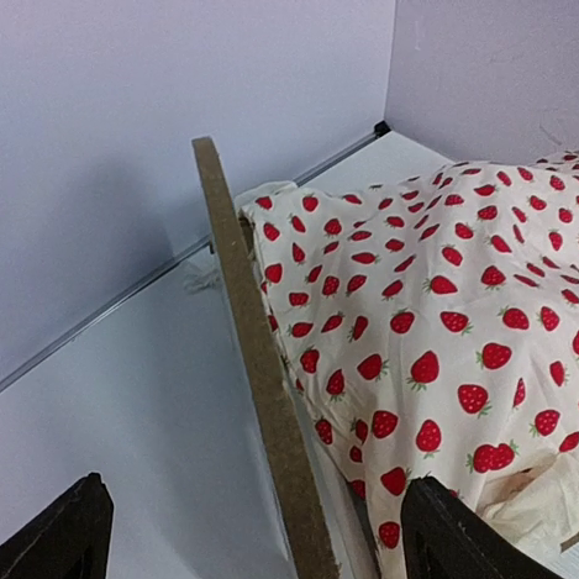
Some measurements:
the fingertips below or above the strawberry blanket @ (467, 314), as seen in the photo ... below
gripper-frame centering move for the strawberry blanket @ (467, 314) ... right 0.127 m / down 0.027 m
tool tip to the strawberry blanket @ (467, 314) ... 0.195 m
